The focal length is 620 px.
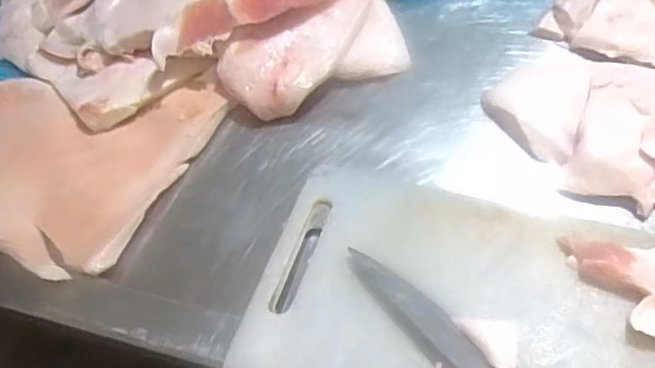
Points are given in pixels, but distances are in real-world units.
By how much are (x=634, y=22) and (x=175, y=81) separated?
49.2 centimetres

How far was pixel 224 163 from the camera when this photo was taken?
2.106ft

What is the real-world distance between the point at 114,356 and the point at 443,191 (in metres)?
1.024

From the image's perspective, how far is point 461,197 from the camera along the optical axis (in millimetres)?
580

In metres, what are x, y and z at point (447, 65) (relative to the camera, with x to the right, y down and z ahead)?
(0.133, -0.130, 0.690)

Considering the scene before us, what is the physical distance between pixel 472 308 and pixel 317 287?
0.431 feet

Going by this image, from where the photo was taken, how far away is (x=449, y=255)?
52.6cm

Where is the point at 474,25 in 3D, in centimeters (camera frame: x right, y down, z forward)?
(17.5, -18.7, 74.2)

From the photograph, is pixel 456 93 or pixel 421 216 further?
pixel 456 93

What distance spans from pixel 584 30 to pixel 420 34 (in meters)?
0.180

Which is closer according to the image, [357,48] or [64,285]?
[64,285]

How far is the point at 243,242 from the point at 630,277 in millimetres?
337

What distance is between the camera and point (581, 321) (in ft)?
1.612

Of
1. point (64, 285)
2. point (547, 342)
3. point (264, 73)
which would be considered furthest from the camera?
point (264, 73)

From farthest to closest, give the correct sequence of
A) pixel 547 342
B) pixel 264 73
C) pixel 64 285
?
pixel 264 73 > pixel 64 285 > pixel 547 342

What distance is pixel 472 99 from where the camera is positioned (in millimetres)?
659

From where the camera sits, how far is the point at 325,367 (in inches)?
19.00

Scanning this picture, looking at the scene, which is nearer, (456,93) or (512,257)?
(512,257)

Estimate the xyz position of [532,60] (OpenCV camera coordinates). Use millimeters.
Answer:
(221, -133, 670)

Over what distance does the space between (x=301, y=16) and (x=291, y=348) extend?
1.161 feet

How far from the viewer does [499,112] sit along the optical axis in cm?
62.2

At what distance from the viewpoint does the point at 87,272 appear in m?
0.554

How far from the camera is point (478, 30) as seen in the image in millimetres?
723
